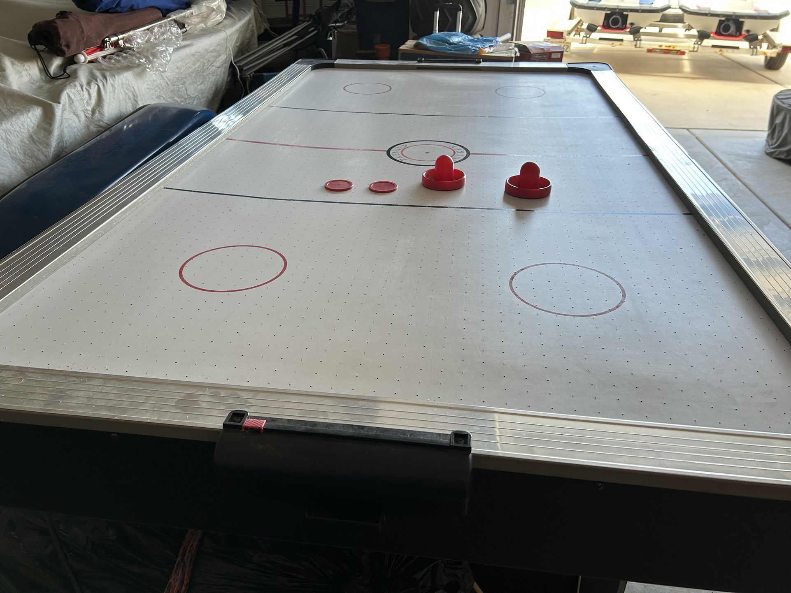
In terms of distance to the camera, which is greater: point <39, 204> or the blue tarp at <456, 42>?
the blue tarp at <456, 42>

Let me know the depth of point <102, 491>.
1.35 m

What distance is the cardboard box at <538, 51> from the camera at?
3.76 m

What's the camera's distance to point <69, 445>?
1.32 m

